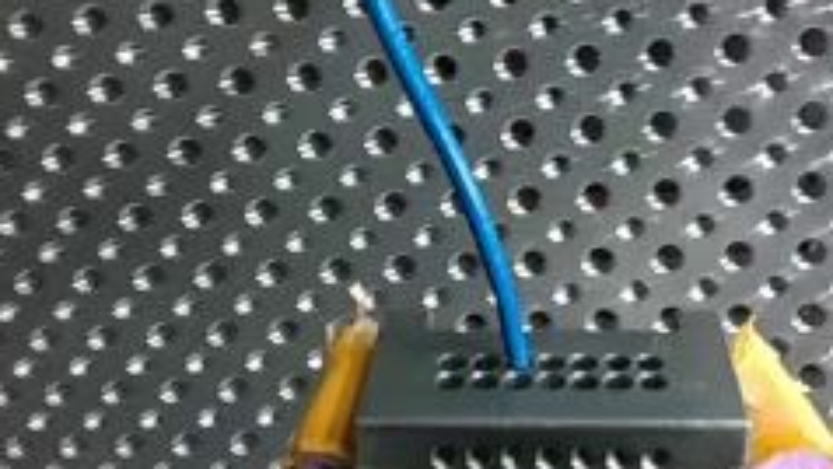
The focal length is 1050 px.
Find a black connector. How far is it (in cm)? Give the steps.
Position in the image: (551, 383)
Edge pixels: (362, 393), (740, 393)
Apparent span = 740 − 362 = 378 px
Real span ≈ 4.0 cm
Depth = focal length × real span ÷ apparent span = 1050 × 4.0 ÷ 378 = 11.1 cm
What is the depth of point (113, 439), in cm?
35.1
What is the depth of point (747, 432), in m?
0.11
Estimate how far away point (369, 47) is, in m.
0.29
